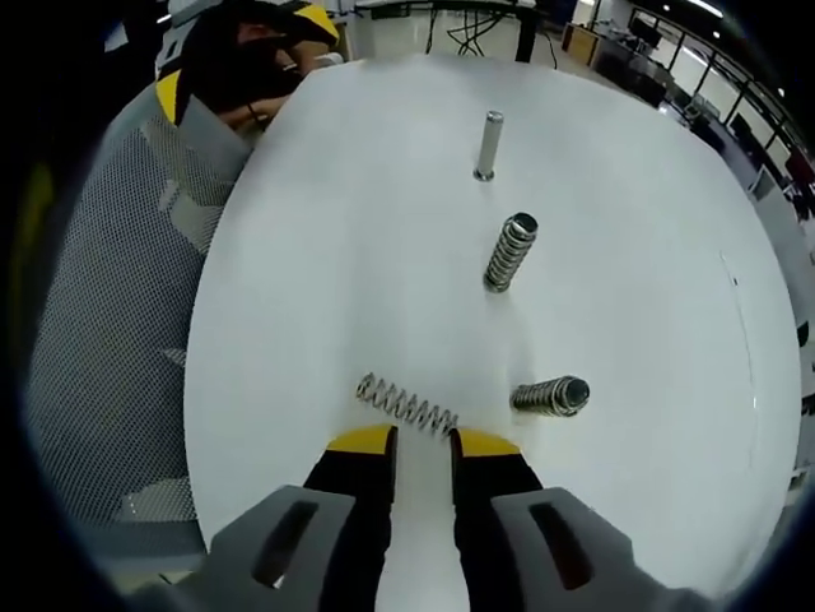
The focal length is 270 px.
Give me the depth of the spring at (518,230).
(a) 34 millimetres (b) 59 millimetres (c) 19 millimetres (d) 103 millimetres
d
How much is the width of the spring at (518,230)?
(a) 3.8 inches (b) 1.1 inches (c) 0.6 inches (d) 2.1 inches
c
